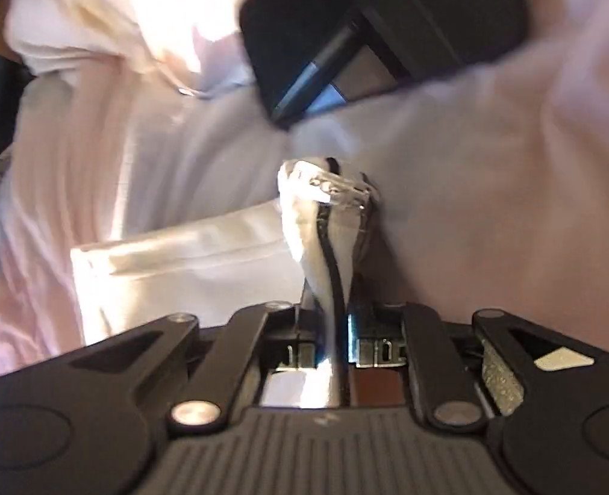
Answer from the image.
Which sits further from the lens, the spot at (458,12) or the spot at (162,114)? The spot at (162,114).
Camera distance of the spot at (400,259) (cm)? Approx. 14.1 centimeters.
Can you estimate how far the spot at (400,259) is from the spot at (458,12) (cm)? Approx. 8.4 centimeters.
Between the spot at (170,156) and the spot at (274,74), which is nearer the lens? The spot at (274,74).
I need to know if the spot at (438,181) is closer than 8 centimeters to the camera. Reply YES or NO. NO.
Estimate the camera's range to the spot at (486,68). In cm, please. Approx. 13.1 centimeters.
